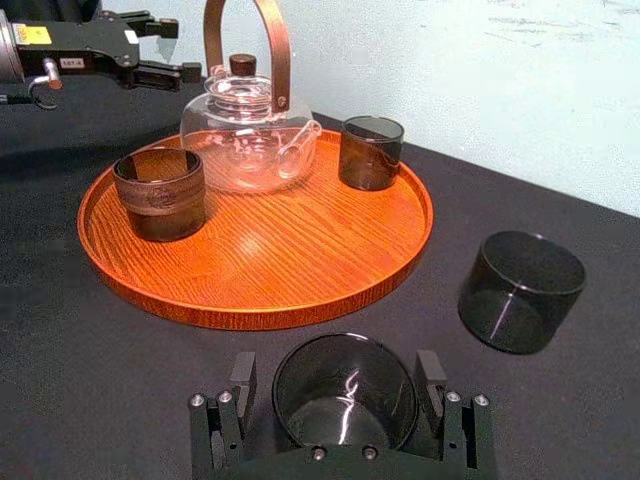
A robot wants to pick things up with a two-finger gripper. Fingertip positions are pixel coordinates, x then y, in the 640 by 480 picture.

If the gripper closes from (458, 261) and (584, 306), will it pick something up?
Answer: Yes

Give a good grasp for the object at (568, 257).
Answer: [[458, 264], [585, 320]]

